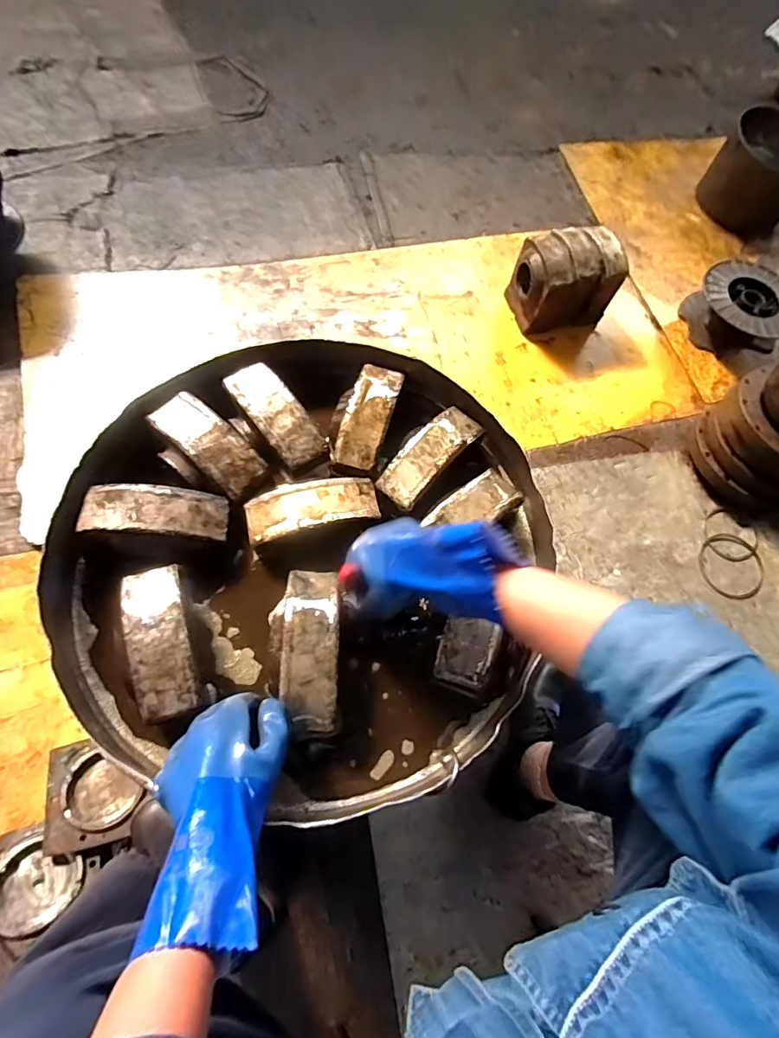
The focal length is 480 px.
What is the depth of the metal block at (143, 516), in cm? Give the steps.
Edges: (81, 507), (228, 517)
Physical size ≈ 17.6 cm
Apparent size = √((228 - 81)² + (517 - 507)²) = 147 px
Distance from the camera = focal length × physical size / apparent size = 480 × 17.6 / 147 = 57.5 cm
